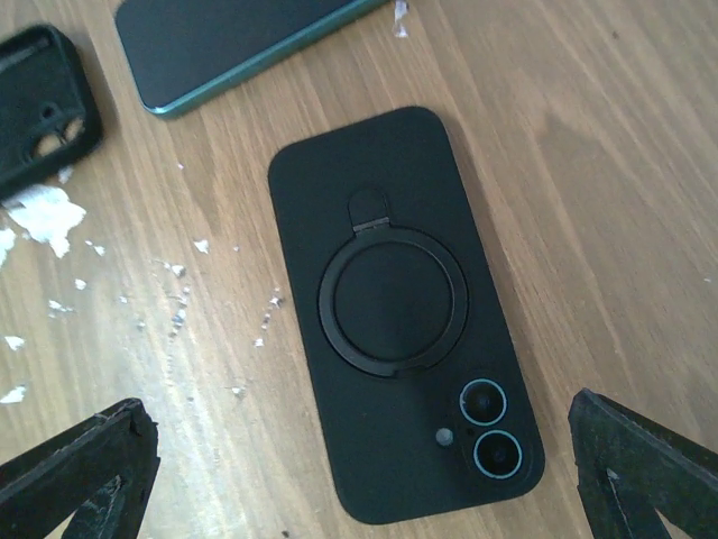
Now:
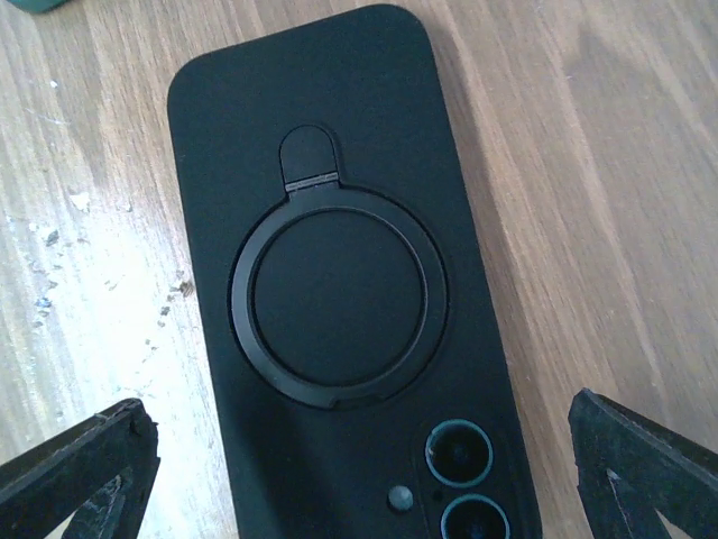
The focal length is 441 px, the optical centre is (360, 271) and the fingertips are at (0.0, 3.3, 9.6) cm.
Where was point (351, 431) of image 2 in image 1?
[406, 392]
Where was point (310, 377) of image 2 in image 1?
[376, 355]
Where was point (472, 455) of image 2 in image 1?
[492, 402]
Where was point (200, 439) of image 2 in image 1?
[296, 407]
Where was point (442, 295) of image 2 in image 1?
[464, 295]
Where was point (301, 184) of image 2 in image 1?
[364, 226]
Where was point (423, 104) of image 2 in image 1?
[443, 169]
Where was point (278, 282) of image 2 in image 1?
[351, 292]
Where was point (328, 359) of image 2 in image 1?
[388, 343]
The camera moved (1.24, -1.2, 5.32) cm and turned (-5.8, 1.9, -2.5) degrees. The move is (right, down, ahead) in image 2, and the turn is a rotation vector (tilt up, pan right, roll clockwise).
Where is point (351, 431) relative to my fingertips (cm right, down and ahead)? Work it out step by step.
In image 1: (406, 392)
Lens distortion: small
Corrected for the turn = (406, 392) rotated by (5.8, -1.9, 2.5) degrees = (386, 346)
Shift in y = 346 - 431 = -85 px
Pixels from centre = 346 - 271 = 75 px
Depth = (focal length × move down - pixels from centre × move ahead) / shift = (441 × (-1.2) - 75 × 5.32) / (-85) = (-529.2 - 399) / (-85) = -928.2 / (-85) = 10.9 cm
Right of the camera = (x - centre x) × depth / focal length = (351 - 360) × 10.9 / 441 = -0.2 cm
Down from the camera = (y - centre y) × depth / focal length = (431 - 271) × 10.9 / 441 = 4.0 cm
From the fingertips = (right, down, depth) - fingertips = (-0.2, 4.0, 10.9) - (0.0, 3.3, 9.6) = (-0.2, 0.7, 1.3) cm
Between the fingers? maybe
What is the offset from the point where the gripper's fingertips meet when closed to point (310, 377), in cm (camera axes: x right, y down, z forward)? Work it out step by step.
In image 1: (376, 355)
Lens distortion: small
Corrected for the turn = (376, 355) rotated by (5.8, -1.9, 2.5) degrees = (359, 310)
Shift in y = 310 - 377 = -67 px
Pixels from centre = 310 - 271 = 39 px
Depth = (focal length × move down - pixels from centre × move ahead) / shift = (441 × (-1.2) - 39 × 5.32) / (-67) = (-529.2 - 207.48) / (-67) = -736.68 / (-67) = 11.0 cm
Right of the camera = (x - centre x) × depth / focal length = (310 - 360) × 11.0 / 441 = -1.2 cm
Down from the camera = (y - centre y) × depth / focal length = (377 - 271) × 11.0 / 441 = 2.6 cm
From the fingertips = (right, down, depth) - fingertips = (-1.2, 2.6, 11.0) - (0.0, 3.3, 9.6) = (-1.2, -0.7, 1.4) cm
Between the fingers? no
